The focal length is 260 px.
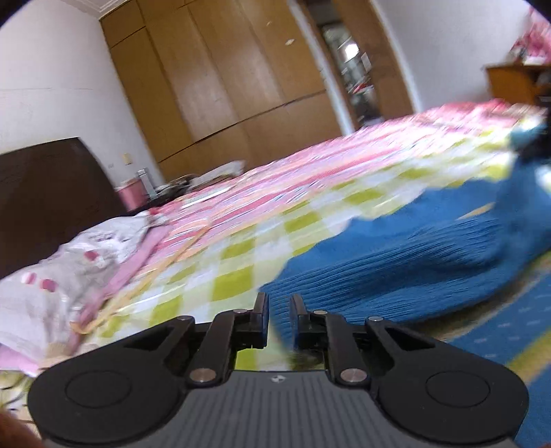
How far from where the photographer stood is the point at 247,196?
0.767 metres

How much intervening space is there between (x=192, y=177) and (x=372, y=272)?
1734mm

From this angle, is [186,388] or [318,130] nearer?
[186,388]

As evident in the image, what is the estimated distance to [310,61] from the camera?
1854mm

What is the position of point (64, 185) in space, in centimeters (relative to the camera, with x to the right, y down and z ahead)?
(-95.5, -23.8, 83.9)

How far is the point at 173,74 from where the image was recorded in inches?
70.52

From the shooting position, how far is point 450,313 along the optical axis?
6.10 inches

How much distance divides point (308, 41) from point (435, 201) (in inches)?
91.91

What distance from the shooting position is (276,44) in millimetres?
1763

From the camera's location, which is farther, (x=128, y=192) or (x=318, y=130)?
(x=318, y=130)

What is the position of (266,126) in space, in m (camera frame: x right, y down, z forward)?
(-0.099, -0.970, 2.069)

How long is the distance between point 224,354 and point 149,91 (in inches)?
98.42

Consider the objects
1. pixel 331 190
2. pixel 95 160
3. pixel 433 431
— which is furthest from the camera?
pixel 95 160

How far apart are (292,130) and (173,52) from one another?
1339 millimetres

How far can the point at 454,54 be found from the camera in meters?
1.501

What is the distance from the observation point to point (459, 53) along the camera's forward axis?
4.717ft

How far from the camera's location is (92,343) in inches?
12.21

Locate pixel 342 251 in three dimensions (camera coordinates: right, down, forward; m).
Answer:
(0.070, 0.013, 0.273)

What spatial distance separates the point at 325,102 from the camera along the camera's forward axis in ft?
6.649

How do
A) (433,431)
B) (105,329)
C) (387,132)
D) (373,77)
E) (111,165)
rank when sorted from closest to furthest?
1. (433,431)
2. (105,329)
3. (387,132)
4. (111,165)
5. (373,77)

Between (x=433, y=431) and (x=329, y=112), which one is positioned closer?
(x=433, y=431)

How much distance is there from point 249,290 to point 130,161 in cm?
193.3

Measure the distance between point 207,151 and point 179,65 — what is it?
866 millimetres
